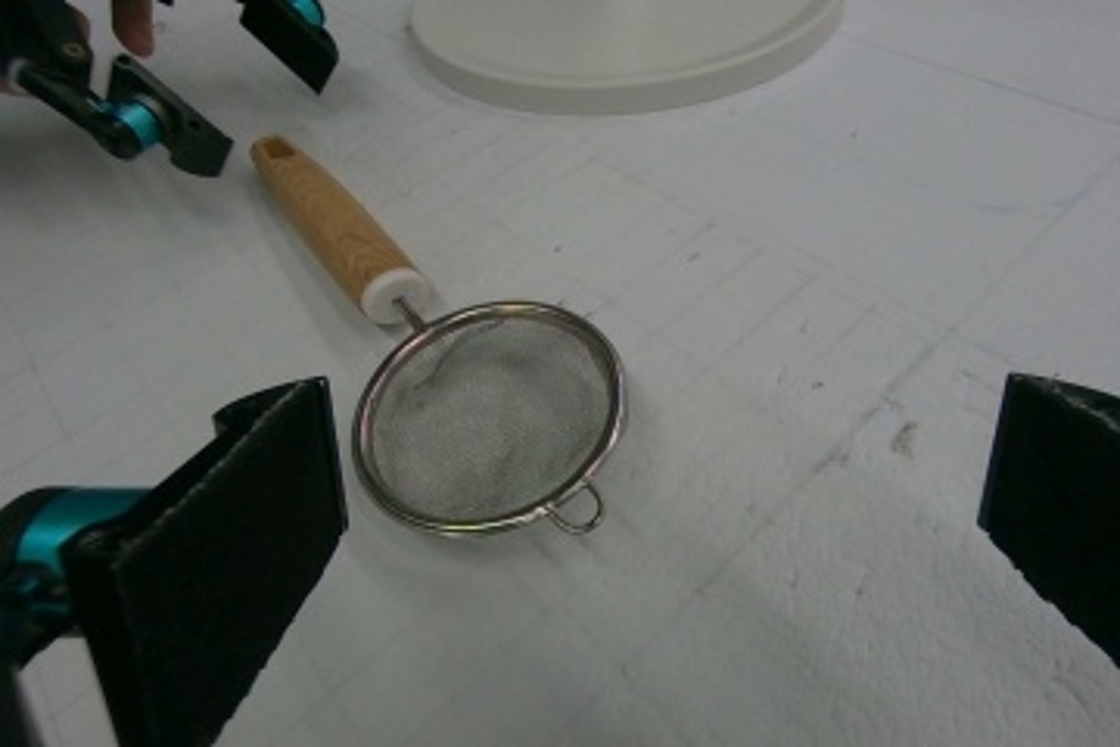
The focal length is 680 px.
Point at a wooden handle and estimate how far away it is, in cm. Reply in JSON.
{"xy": [374, 272], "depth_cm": 19.2}
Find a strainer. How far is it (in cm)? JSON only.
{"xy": [490, 415], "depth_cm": 18.0}
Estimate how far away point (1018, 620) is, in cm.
13.4
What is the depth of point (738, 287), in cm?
20.0
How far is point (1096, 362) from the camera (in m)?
0.171
